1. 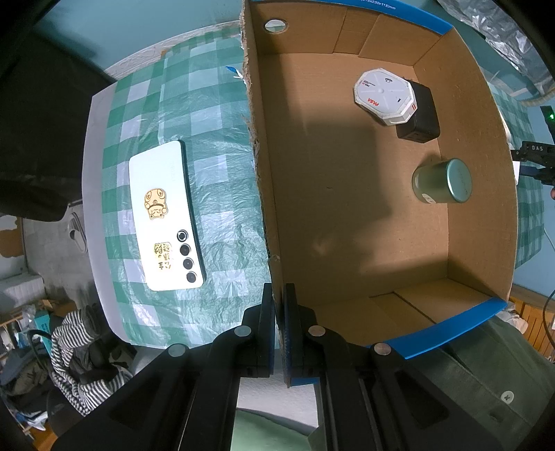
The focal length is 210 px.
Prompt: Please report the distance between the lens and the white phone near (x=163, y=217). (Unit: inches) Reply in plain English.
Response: The white phone near (x=163, y=217) lies at roughly 8.0 inches from the camera.

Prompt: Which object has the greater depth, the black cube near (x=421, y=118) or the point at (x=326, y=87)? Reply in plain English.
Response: Depth comparison of the black cube near (x=421, y=118) and the point at (x=326, y=87): the farther is the point at (x=326, y=87).

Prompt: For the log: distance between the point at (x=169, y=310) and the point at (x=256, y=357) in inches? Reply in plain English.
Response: The estimated distance from the point at (x=256, y=357) to the point at (x=169, y=310) is 7.7 inches.

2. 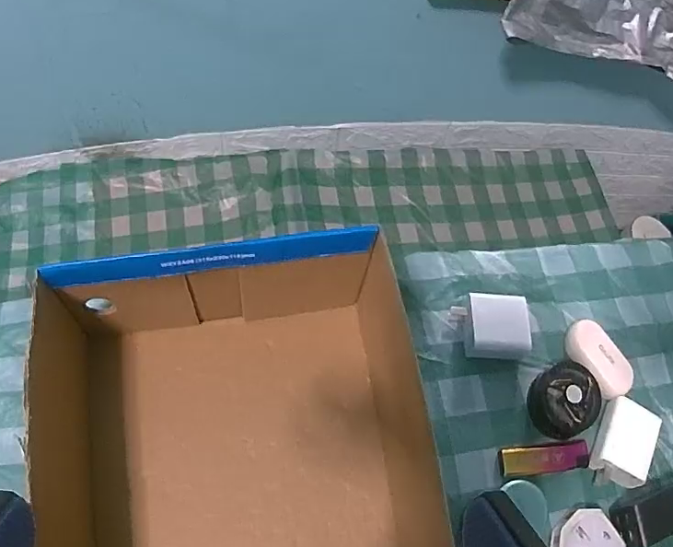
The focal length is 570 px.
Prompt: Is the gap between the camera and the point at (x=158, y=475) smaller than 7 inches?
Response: no

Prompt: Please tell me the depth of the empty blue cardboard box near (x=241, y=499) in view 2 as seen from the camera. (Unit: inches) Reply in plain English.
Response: The empty blue cardboard box near (x=241, y=499) in view 2 lies at roughly 14.6 inches from the camera.

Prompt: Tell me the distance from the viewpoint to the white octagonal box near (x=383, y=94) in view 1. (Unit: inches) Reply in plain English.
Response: The depth of the white octagonal box near (x=383, y=94) in view 1 is 6.2 inches.

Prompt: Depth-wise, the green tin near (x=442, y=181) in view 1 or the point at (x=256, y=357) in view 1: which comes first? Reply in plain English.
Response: Between the green tin near (x=442, y=181) in view 1 and the point at (x=256, y=357) in view 1, the lens is nearest to the point at (x=256, y=357) in view 1.

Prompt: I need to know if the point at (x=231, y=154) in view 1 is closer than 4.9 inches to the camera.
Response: no

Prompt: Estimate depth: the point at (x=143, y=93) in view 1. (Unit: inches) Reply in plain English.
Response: The scene depth at the point at (x=143, y=93) in view 1 is 7.6 inches.

